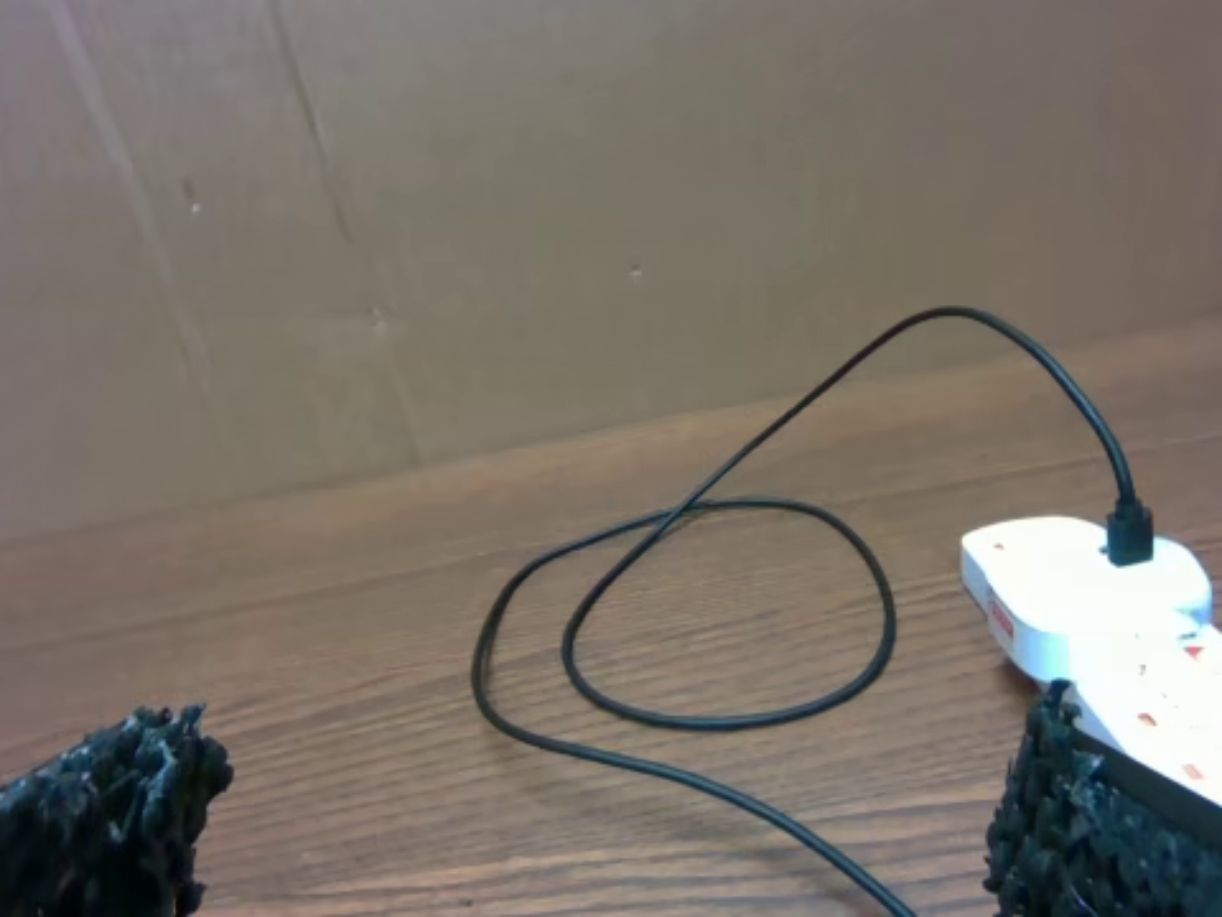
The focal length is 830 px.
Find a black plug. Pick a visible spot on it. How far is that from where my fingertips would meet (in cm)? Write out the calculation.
Where the fingertips would meet: at (611, 758), depth ≈ 9.5 cm
Black plug: at (1134, 518), depth ≈ 28.5 cm
Ahead = object depth - fingertip depth = 28.5 - 9.5 = 19.0 cm
Right of the fingertips ≈ 18.1 cm
Down from the fingertips ≈ -1.3 cm
Distance = √(ahead² + right² + down²) = √(19.0² + 18.1² + (-1.3)²) = 26.3 cm
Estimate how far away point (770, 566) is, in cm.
43.4
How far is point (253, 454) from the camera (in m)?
0.65
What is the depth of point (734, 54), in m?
0.53
